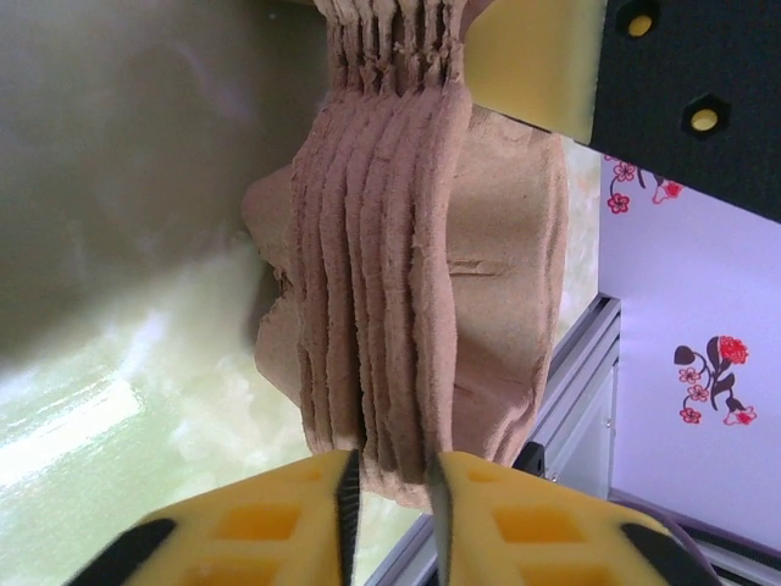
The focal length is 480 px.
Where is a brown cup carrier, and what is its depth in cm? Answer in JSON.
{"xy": [410, 231], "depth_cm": 8.7}
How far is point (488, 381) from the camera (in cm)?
15.4
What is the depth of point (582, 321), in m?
0.461
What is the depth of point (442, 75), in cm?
9.1
